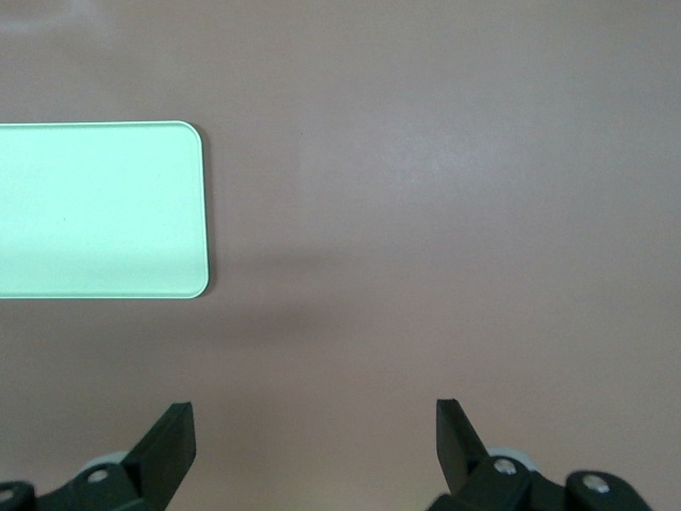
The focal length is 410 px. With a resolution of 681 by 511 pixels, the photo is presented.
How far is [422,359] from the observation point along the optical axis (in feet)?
2.110

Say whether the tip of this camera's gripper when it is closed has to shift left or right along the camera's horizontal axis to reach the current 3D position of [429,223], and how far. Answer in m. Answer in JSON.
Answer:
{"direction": "right", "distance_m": 0.139}

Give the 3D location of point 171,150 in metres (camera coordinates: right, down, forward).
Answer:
(-0.254, -0.158, 0.608)

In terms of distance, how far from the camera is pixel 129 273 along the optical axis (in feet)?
2.097

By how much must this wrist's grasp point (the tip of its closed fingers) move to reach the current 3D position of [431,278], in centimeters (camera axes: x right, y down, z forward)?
(14.4, -2.8, 46.0)

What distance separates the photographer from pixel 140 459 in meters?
0.113

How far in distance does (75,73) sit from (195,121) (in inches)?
7.50

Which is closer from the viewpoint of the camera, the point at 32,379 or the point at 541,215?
the point at 541,215

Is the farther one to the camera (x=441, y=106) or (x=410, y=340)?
(x=410, y=340)

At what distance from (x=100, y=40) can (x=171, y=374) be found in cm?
51.4

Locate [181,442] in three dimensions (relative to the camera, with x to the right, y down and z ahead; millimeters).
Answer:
(-55, 62, 138)

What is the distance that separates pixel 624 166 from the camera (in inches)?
23.12

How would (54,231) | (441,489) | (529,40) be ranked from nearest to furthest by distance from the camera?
1. (529,40)
2. (54,231)
3. (441,489)

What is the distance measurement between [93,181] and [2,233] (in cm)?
17.2

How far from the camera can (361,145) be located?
59.9cm

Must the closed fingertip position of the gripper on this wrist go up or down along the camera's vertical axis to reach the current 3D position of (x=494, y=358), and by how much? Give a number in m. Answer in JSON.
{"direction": "down", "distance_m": 0.097}

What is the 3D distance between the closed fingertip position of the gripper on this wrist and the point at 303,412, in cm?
53.9

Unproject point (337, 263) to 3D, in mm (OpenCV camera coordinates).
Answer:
(-8, 10, 627)

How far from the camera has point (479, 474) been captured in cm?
10.2

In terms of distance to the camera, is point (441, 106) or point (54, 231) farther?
point (54, 231)

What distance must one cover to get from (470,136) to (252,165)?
321 mm

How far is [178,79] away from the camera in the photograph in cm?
59.5

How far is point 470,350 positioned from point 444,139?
322 mm

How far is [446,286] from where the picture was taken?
62.5 centimetres

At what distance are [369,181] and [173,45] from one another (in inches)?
13.53

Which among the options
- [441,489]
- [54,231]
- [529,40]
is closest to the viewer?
[529,40]

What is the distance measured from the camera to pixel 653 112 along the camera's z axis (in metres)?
0.575
